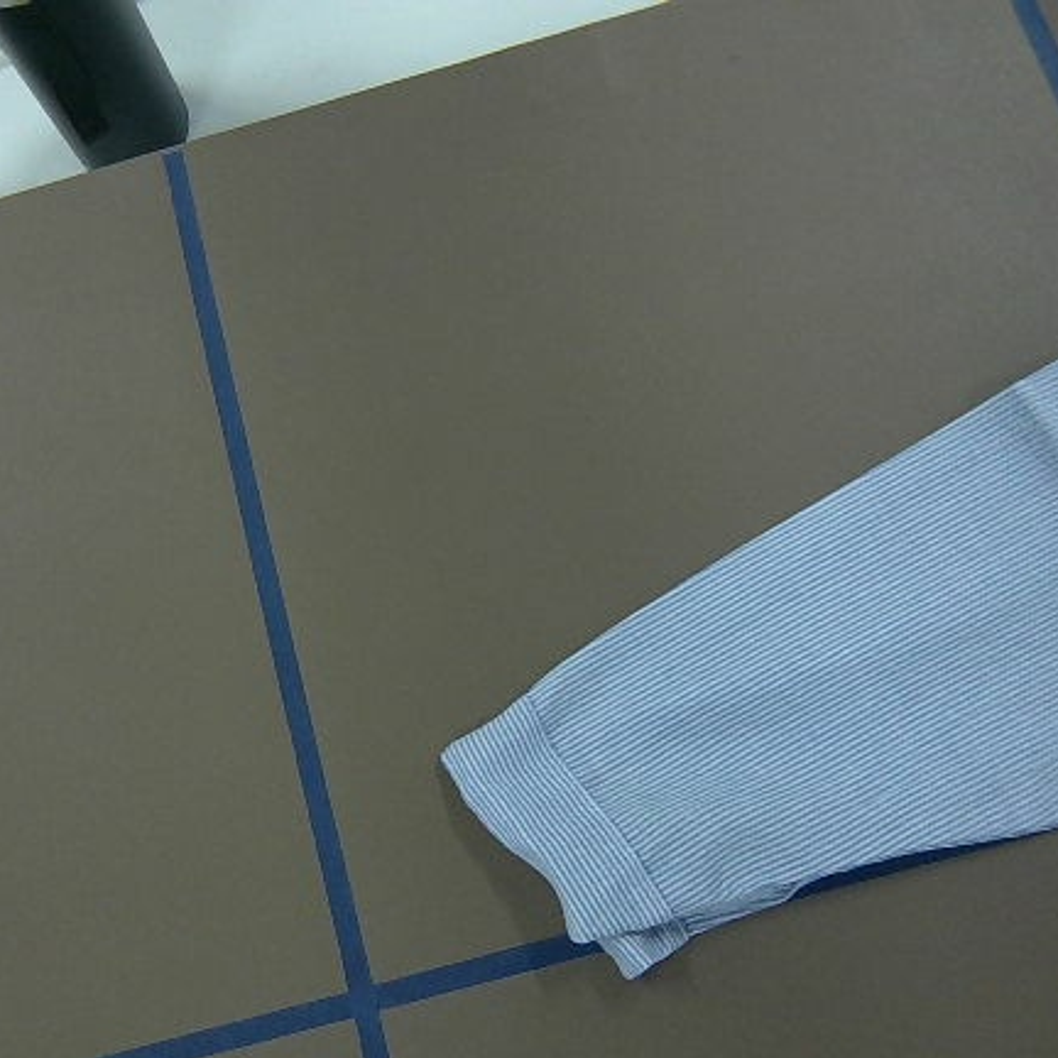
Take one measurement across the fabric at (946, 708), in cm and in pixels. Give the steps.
Real span ≈ 15.1 cm
Endpoints: (827, 497), (1017, 834)
Span in pixels = √((1017 − 827)² + (834 − 497)²) = 387 px
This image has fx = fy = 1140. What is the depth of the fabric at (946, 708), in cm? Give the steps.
Depth = focal length × real span ÷ span in pixels = 1140 × 15.1 ÷ 387 = 44.5 cm
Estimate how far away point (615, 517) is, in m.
0.486
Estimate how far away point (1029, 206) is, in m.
0.500
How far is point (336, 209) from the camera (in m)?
0.532
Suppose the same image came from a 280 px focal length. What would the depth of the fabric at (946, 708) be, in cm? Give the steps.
Depth = focal length × real span ÷ span in pixels = 280 × 15.1 ÷ 387 = 10.9 cm
